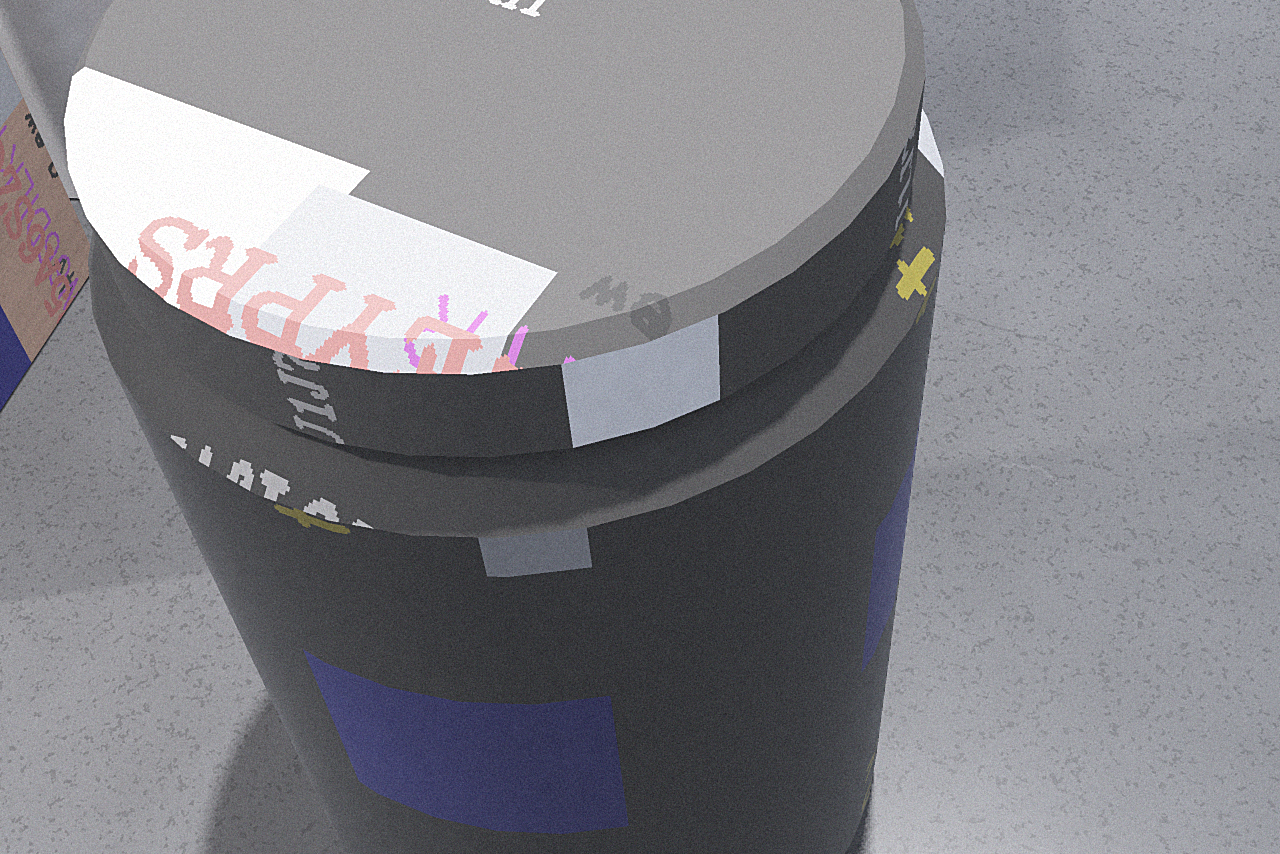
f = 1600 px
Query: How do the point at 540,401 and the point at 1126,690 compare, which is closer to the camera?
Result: point at 540,401
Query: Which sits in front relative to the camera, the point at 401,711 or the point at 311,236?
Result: point at 311,236
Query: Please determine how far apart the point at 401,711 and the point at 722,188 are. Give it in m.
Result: 0.068
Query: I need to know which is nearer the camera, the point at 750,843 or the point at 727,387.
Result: point at 727,387
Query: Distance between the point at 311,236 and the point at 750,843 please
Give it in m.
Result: 0.107
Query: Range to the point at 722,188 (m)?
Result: 0.138
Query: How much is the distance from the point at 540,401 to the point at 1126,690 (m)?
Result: 0.166
